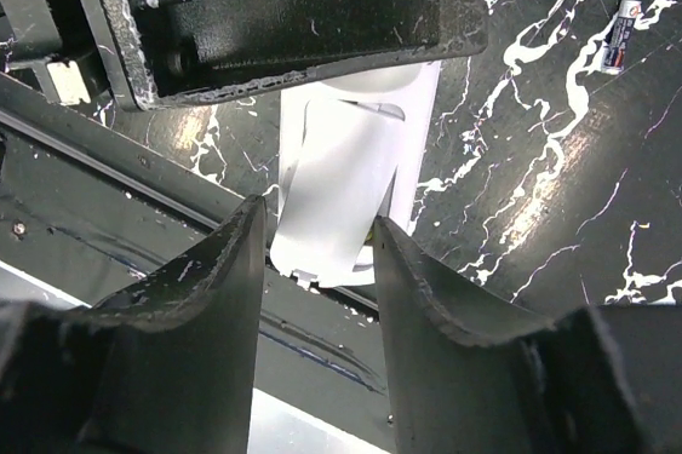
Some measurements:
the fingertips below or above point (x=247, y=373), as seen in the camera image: above
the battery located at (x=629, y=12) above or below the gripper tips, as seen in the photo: above
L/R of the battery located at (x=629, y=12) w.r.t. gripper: right
